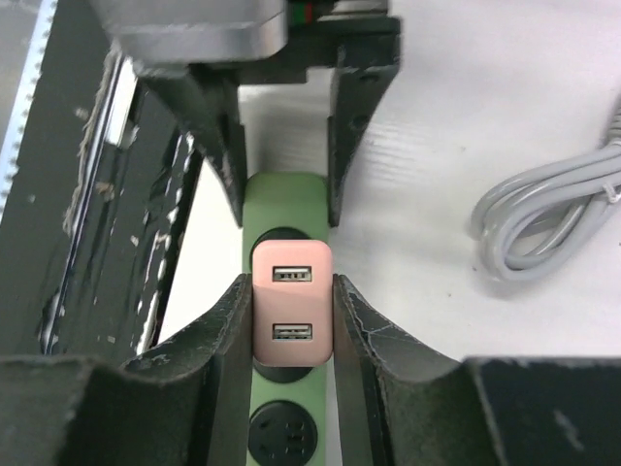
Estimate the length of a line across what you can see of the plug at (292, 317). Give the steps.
Physical span ≈ 3.9 cm
Edges: (292, 240), (292, 366)
Span in the image = 366 - 240 = 126 px
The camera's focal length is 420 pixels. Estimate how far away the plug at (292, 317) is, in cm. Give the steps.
Depth = focal length × physical span / span in the image = 420 × 3.9 / 126 = 13.0 cm
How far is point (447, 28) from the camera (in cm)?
25.1
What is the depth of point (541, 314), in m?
0.234
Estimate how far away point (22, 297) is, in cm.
26.0
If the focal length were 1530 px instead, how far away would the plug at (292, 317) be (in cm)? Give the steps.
Depth = focal length × physical span / span in the image = 1530 × 3.9 / 126 = 47.4 cm
